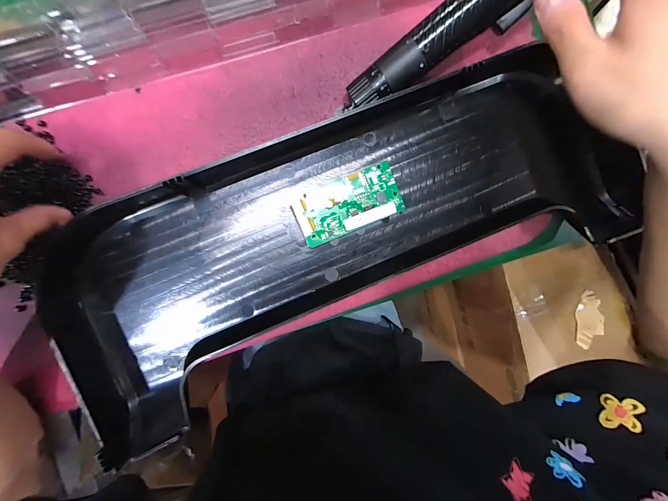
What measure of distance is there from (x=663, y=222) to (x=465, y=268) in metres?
0.134

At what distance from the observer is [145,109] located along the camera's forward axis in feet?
0.833

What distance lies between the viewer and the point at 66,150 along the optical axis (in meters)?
0.243

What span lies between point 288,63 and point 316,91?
0.112 feet

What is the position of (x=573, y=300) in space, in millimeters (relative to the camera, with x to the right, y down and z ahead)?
(486, 102, 596)

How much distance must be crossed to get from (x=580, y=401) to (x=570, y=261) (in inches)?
17.55

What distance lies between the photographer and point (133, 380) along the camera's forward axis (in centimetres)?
25.4

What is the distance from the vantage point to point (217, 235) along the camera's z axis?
260mm

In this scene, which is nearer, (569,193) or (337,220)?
(337,220)

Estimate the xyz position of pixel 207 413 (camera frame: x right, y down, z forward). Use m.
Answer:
(-0.168, 0.218, 0.393)

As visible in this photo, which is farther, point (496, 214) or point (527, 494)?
point (496, 214)

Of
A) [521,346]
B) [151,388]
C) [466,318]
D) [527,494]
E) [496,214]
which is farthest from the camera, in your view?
[466,318]

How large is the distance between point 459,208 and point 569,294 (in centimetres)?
49.5

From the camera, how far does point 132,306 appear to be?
0.251 meters

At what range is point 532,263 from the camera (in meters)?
0.580

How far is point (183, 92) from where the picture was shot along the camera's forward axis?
0.256 metres

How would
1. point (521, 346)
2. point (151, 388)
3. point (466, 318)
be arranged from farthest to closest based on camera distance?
point (466, 318), point (521, 346), point (151, 388)

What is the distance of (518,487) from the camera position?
218mm

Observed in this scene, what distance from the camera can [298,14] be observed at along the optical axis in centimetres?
24.6

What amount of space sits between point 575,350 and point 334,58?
2.256ft

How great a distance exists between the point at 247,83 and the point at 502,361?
69.0 centimetres

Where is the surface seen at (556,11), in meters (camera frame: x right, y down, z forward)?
(0.136, -0.146, 0.180)
